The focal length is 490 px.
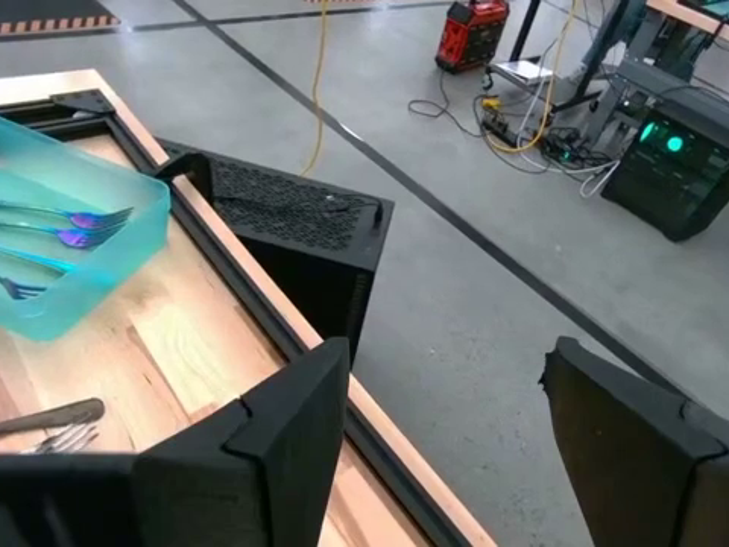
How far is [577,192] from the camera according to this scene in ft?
8.073

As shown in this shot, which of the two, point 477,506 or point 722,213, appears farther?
point 722,213

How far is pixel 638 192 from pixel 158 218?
2.435 metres

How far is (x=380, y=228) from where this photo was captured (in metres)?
1.060

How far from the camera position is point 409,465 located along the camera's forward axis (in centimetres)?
40.6

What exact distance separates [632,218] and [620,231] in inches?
7.03

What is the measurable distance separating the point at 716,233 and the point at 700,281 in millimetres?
503

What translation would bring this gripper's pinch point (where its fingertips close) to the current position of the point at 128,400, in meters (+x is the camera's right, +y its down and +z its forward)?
(-0.216, 0.087, 0.319)

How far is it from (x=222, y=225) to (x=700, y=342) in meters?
1.949

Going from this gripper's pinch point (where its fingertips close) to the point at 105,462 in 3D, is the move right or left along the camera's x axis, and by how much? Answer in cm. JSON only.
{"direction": "left", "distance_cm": 3.9}

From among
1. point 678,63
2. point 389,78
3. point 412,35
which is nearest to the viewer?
point 678,63

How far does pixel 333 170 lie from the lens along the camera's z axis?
7.333ft

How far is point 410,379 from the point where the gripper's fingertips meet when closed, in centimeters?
145.9

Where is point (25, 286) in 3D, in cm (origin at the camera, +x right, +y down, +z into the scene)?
(-31.7, 1.2, 48.4)

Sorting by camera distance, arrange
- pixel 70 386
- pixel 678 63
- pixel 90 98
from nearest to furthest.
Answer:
1. pixel 70 386
2. pixel 90 98
3. pixel 678 63

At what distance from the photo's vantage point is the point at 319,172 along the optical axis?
2207 millimetres

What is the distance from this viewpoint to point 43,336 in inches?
17.55

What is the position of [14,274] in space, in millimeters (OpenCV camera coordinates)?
(-333, 1, 494)

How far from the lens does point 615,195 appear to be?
2.444 m

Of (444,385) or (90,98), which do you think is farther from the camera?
(444,385)

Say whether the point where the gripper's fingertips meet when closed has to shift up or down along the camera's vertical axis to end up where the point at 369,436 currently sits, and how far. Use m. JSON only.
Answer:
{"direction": "down", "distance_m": 0.121}

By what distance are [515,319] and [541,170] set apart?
1.124 meters

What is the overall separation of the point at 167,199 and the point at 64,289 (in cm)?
13.1

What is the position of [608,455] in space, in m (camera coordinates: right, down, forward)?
(0.039, 0.029, 0.075)

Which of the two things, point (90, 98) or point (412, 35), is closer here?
point (90, 98)

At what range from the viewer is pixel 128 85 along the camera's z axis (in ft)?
8.088

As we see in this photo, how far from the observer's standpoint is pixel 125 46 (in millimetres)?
2720
